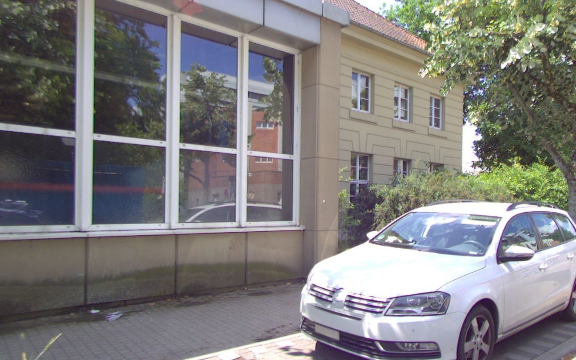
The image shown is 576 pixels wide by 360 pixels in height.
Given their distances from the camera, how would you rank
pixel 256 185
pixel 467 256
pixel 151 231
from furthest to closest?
pixel 256 185, pixel 151 231, pixel 467 256

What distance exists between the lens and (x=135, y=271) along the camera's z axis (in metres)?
5.92

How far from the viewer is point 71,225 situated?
5649 millimetres

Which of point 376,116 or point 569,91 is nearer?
point 569,91

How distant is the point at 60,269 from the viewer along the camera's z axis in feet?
17.7

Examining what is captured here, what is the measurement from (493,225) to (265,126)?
209 inches

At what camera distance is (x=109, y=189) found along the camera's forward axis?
687cm

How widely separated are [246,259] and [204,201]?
4.80 ft

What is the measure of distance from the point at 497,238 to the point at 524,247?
10.2 inches

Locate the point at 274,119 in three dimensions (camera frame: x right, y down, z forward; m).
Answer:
(-0.26, -1.18, 8.91)

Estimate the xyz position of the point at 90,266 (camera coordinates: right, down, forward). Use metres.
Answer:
(-2.49, 1.05, 5.59)

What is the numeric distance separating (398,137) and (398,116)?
104 centimetres

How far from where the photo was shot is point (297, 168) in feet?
26.0

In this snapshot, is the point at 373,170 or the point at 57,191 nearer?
the point at 57,191

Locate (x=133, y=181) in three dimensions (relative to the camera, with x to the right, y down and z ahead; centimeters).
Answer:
(-259, 3, 748)

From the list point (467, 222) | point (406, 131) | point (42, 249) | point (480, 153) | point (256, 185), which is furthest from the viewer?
point (480, 153)

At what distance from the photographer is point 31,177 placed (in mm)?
5478

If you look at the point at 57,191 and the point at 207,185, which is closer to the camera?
the point at 57,191

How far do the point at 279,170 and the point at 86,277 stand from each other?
3960mm

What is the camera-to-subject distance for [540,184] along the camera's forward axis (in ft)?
51.8

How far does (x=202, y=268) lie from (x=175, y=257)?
1.43 feet

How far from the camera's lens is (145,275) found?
5991 mm

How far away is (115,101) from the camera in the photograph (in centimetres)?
1738
